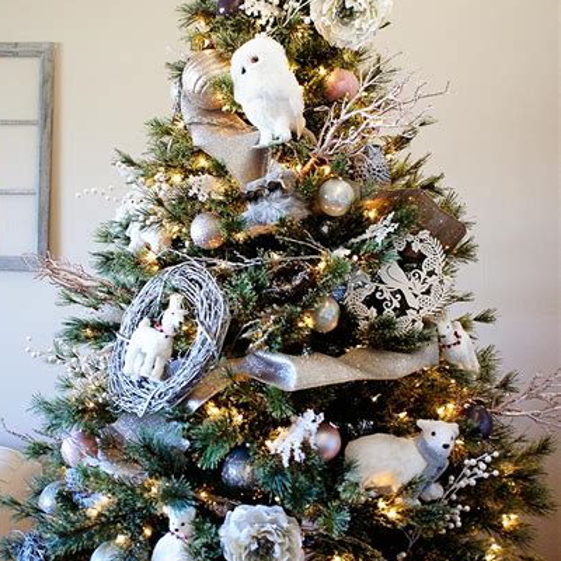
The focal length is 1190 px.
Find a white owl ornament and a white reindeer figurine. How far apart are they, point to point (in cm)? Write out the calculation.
White owl ornament: at (268, 90), depth ~ 252.2 cm
White reindeer figurine: at (154, 342), depth ~ 246.9 cm
Difference in the image plane ~ 58.1 cm
Depth difference = 252.2 - 246.9 = 5.3 cm
Distance = sqrt(difference in the image plane**2 + depth difference**2) = sqrt(58.1**2 + 5.3**2) = 58.3 cm
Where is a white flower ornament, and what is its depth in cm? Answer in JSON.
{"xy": [261, 547], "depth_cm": 232.6}
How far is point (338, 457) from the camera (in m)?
2.505
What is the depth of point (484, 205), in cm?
368.6
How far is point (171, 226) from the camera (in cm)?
266.4
